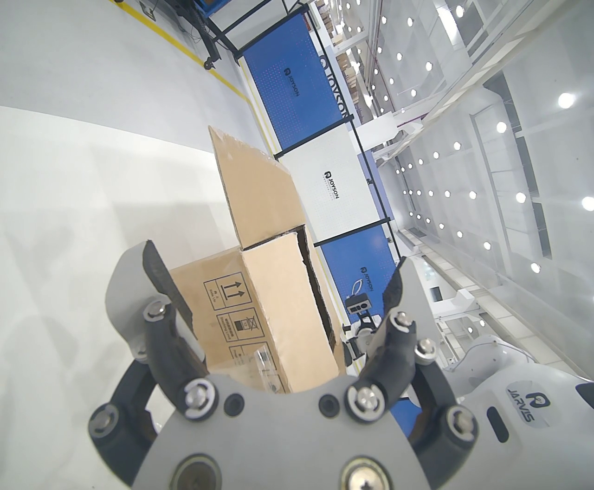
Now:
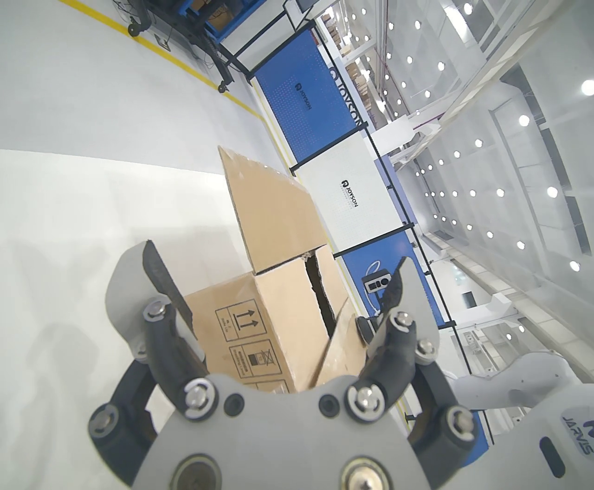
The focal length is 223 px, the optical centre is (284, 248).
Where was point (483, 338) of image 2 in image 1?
[447, 330]
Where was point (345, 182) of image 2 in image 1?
[328, 173]
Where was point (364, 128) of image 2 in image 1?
[349, 121]
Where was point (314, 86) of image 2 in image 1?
[303, 72]
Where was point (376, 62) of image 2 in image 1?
[366, 55]
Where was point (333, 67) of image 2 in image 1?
[323, 56]
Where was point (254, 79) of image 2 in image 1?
[242, 58]
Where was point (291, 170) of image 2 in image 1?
[275, 156]
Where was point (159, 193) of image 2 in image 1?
[142, 165]
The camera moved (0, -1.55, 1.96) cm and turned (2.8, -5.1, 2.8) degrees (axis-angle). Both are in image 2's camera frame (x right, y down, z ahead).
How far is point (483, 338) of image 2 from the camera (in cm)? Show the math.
Same point in image 1: (447, 330)
Lens distortion: too large to triangulate
Estimated depth ~ 489.4 cm
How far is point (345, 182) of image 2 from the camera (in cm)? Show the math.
Same point in image 1: (328, 173)
Lens distortion: small
With the camera's turn undone = (328, 173) rotated by (-2.8, 5.1, -2.8) degrees = (345, 181)
Parallax in y = 181 - 182 = -1 px, too small to triangulate
Estimated depth ~ 286.8 cm
